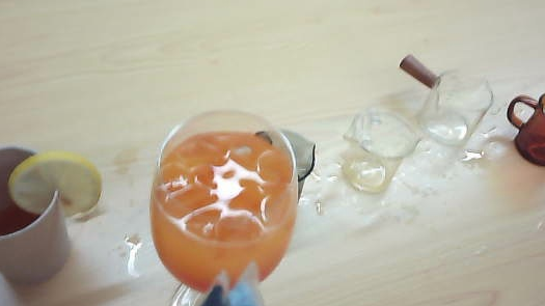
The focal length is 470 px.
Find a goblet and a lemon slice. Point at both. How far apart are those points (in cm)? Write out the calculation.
Goblet: pixel (224, 199), depth ≈ 22.8 cm
Lemon slice: pixel (55, 182), depth ≈ 32.0 cm
Offset in the image plane ≈ 12.3 cm
Depth offset = 32.0 - 22.8 = 9.2 cm
Distance = √(offset in the image plane² + depth offset²) = √(12.3² + 9.2²) = 15.4 cm
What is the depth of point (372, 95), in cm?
54.9
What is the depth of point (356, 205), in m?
0.446
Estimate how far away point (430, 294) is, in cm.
39.6
